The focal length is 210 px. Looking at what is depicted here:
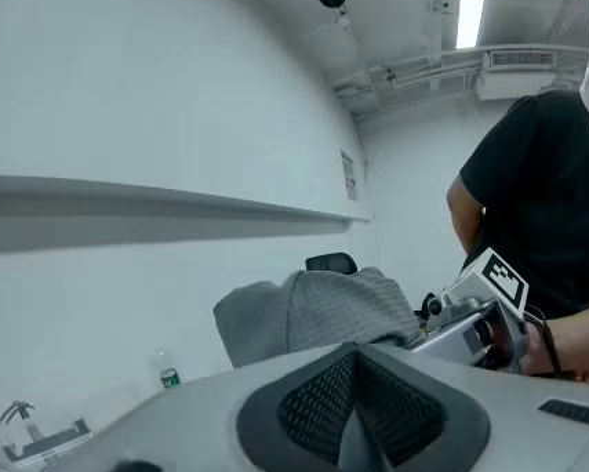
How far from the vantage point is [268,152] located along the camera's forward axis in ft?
3.803

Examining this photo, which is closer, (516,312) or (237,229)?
(516,312)

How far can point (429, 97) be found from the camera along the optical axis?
86.90 inches

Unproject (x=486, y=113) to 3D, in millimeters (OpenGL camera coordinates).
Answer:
(2426, 1715, -1804)

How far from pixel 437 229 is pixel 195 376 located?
2732 millimetres

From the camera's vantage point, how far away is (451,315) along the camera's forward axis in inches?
6.32

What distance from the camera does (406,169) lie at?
244.3cm

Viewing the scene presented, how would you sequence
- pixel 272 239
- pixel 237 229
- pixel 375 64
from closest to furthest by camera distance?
1. pixel 237 229
2. pixel 272 239
3. pixel 375 64

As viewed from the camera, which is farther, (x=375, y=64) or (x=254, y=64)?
(x=375, y=64)

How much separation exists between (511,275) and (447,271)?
2.632 m

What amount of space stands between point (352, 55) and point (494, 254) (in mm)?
2470

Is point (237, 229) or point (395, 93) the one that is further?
point (395, 93)

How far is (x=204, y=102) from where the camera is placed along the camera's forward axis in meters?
0.836

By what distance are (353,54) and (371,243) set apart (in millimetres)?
2233

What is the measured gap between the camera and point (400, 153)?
2.479 m

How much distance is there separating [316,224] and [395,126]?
202.1 cm

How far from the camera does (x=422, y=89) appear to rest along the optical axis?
6.907 feet

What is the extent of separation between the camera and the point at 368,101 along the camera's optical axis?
7.897 ft

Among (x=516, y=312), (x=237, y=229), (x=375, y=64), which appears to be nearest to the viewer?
(x=516, y=312)

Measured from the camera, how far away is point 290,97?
4.694 feet

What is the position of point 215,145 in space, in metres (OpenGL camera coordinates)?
(-0.348, 0.382, -0.879)

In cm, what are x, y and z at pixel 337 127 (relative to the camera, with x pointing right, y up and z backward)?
(42.7, 121.0, -215.0)

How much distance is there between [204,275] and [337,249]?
134.1 cm
